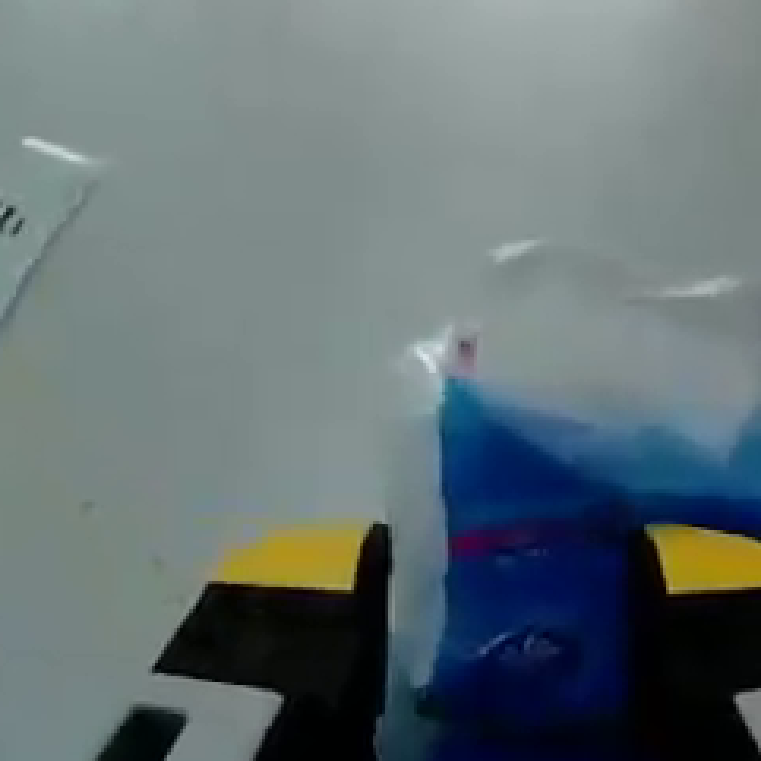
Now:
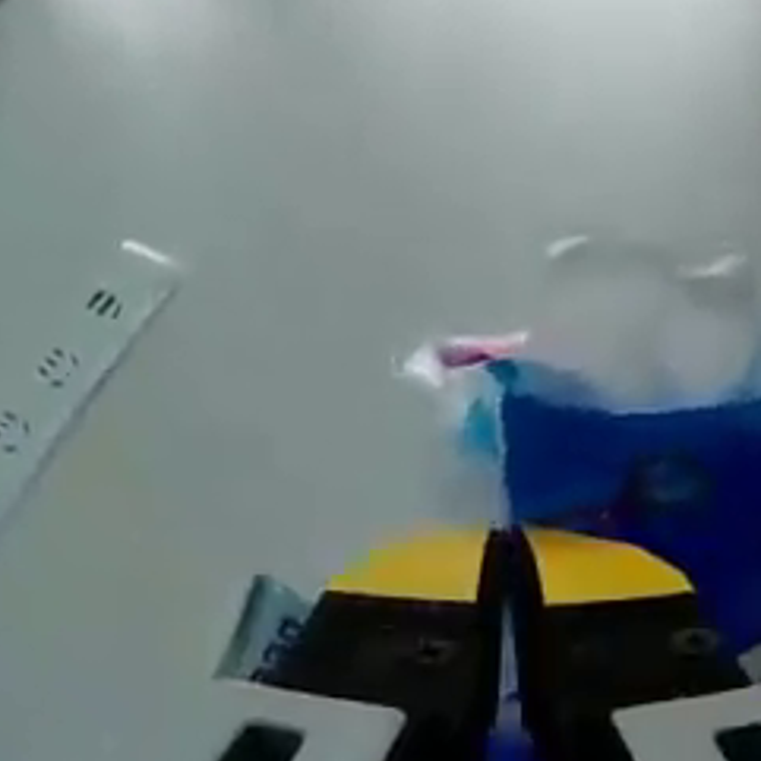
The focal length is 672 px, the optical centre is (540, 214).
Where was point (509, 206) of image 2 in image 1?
[495, 82]
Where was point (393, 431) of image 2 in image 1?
[370, 367]
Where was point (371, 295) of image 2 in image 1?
[328, 192]
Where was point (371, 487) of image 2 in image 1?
[347, 445]
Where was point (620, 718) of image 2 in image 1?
on the gripper
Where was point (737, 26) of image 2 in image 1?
out of view
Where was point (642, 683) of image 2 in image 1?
on the gripper
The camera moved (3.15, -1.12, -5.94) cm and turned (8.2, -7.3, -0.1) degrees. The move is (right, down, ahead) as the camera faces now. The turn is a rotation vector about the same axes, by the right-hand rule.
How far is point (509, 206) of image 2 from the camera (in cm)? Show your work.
In image 1: (495, 82)
Lens distortion: small
Corrected for the turn = (495, 82) rotated by (-8.2, 7.3, 0.1) degrees = (581, 180)
Disparity in x = 581 − 509 = 72 px
Pixels from centre = 581 − 540 = 41 px
Depth = (focal length × move right − pixels from centre × move ahead) ÷ disparity = (672 × 3.15 − 41 × (-5.94)) ÷ 72 = (2116.8 − (-243.54)) ÷ 72 = 2360.34 ÷ 72 = 32.8 cm
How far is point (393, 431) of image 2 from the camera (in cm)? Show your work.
In image 1: (370, 367)
Lens distortion: too large to triangulate
Depth by eye ≈ 25.5 cm
